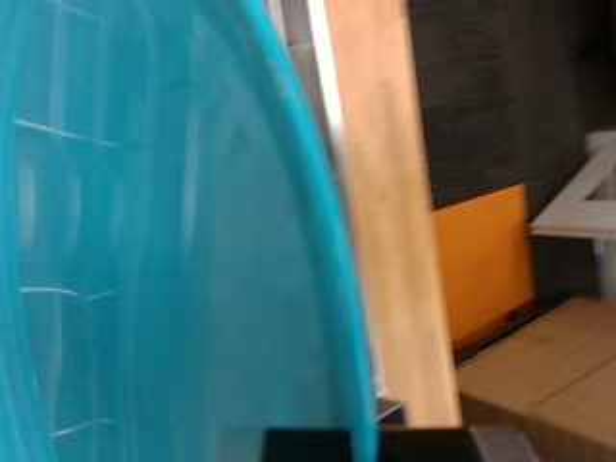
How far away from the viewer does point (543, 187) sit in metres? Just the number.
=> 1.71
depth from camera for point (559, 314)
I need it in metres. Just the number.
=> 1.58
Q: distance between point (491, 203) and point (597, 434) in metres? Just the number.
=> 0.67
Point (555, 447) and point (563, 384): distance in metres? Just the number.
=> 0.15
